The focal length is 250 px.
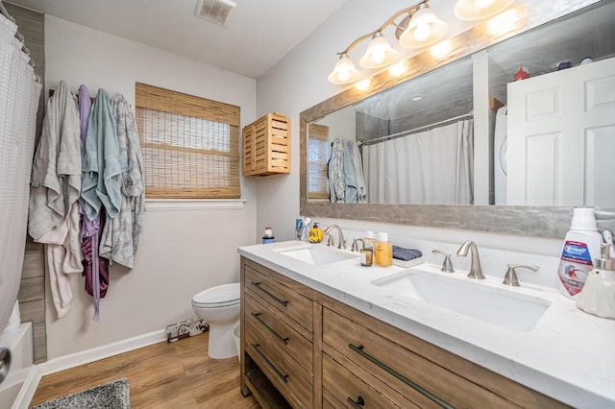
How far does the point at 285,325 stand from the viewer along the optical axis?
3.63 feet

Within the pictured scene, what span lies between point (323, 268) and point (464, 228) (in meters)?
0.60

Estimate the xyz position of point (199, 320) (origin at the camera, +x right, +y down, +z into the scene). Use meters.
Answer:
(-0.98, 1.05, 2.31)

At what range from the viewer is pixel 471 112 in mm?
1037

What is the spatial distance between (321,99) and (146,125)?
58.0 inches

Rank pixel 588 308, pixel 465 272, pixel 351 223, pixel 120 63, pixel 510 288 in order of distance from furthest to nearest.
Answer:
1. pixel 120 63
2. pixel 351 223
3. pixel 465 272
4. pixel 510 288
5. pixel 588 308

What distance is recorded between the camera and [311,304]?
3.14 feet

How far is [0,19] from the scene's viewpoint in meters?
1.05

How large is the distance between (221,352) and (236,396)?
0.44 meters

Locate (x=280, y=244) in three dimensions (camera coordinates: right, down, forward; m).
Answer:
(-0.18, 0.26, 1.68)

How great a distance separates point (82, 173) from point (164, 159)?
22.3 inches

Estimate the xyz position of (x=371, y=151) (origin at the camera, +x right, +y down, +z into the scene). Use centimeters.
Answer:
(37, -31, 147)

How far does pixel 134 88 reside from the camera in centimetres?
206

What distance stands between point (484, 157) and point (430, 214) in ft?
1.02

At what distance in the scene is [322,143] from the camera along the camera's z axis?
1.81 metres

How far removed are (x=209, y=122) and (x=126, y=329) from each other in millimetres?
1896

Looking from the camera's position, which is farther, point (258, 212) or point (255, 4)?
point (258, 212)

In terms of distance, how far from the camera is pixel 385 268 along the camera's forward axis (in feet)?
3.54

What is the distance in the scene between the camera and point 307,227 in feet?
6.07

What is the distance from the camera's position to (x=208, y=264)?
2402 mm

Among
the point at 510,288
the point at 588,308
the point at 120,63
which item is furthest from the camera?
the point at 120,63

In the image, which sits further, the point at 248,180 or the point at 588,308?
the point at 248,180

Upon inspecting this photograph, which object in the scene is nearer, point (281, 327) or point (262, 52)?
point (281, 327)
